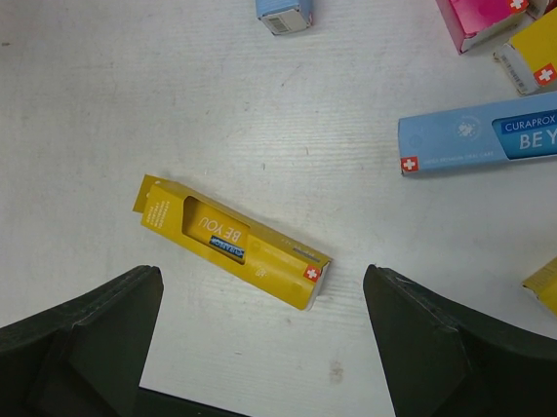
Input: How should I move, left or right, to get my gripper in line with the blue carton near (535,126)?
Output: right
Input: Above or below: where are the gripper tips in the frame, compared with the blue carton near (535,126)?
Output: below
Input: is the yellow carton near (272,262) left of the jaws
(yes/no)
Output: no
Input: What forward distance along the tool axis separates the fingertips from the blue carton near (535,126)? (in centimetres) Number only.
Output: 11.2
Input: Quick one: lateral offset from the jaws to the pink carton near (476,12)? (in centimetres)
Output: 13.4 right
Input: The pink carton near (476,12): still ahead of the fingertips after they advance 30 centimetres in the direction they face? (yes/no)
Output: no
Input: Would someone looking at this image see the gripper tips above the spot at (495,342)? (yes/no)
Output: yes
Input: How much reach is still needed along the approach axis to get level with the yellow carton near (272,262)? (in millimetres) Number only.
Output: 79
